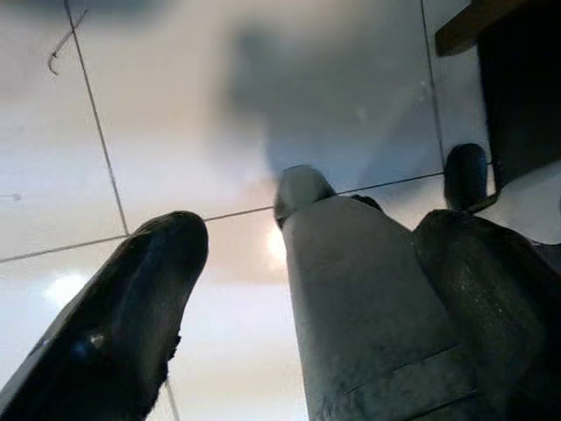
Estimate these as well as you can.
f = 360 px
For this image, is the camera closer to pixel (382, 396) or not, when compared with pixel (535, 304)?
No.

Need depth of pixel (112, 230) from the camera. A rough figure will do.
About 0.58 metres.

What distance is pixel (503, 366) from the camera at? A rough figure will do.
About 0.07 metres.

